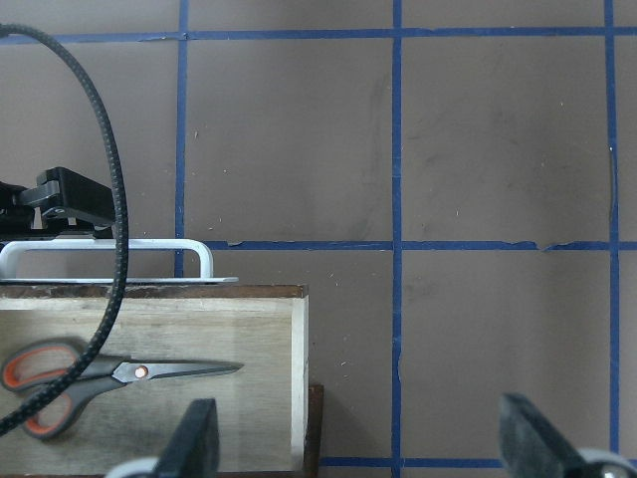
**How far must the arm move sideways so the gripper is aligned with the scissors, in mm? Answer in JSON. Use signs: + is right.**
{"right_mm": -247}

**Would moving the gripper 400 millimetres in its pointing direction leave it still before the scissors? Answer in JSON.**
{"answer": false}

